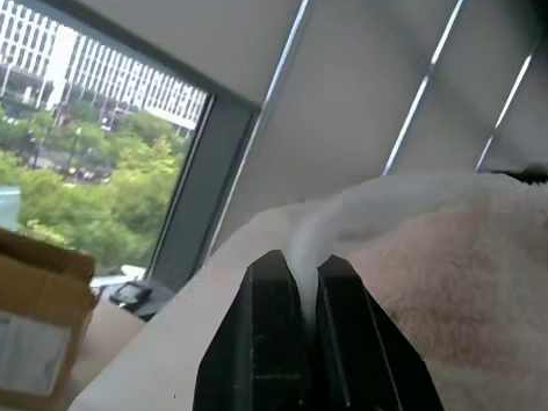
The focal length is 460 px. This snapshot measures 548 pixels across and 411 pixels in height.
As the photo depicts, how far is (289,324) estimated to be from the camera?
2.70 inches

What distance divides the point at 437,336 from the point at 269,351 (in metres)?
0.037

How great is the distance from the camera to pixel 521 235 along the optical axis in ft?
0.319

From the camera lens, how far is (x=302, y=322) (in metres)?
0.071

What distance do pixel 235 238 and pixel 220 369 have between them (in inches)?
2.89

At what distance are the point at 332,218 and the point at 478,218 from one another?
0.033 meters

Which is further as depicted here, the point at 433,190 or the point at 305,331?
the point at 433,190

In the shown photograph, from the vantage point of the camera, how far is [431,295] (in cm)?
8.8

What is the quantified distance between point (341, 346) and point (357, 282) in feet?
0.051

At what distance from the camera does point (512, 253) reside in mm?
95

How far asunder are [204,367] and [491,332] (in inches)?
2.10

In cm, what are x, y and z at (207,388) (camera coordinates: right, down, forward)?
(-0.9, 2.6, 6.2)

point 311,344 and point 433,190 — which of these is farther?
point 433,190

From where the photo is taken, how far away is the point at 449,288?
0.089 metres

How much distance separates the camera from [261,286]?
3.03 inches

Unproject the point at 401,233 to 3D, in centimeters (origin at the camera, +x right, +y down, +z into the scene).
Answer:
(2.8, 0.6, 10.2)

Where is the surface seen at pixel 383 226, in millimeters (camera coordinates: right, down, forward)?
(24, 5, 103)

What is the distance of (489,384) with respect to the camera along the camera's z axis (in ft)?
0.264

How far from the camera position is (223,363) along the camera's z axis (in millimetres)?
65

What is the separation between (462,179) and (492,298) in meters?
0.034
